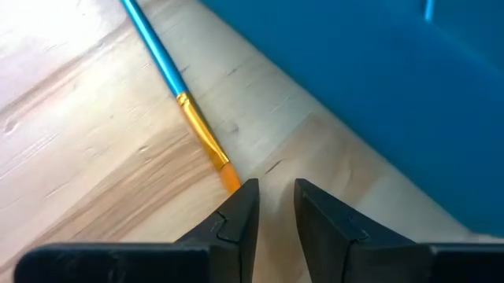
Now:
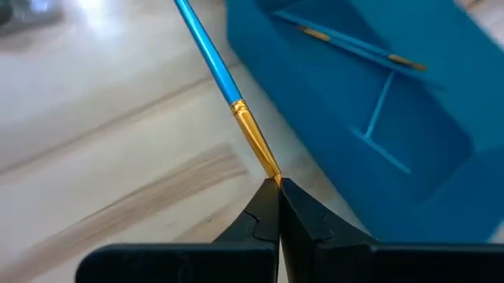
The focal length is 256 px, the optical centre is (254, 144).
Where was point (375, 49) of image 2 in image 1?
out of view
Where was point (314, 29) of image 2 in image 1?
out of view
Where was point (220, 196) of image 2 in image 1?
[180, 221]
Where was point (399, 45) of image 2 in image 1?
out of view
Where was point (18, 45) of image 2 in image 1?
out of view
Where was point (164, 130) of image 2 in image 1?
[64, 130]
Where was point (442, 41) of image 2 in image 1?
out of view
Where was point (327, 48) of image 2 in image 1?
out of view
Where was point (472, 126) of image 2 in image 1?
out of view
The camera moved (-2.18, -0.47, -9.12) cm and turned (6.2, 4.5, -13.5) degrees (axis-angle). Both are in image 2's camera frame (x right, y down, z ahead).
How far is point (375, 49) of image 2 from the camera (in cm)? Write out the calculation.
In image 1: out of view, so can't triangulate
Depth ≈ 27.6 cm
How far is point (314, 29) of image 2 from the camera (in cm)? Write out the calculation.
In image 1: out of view, so can't triangulate
Depth ≈ 26.7 cm
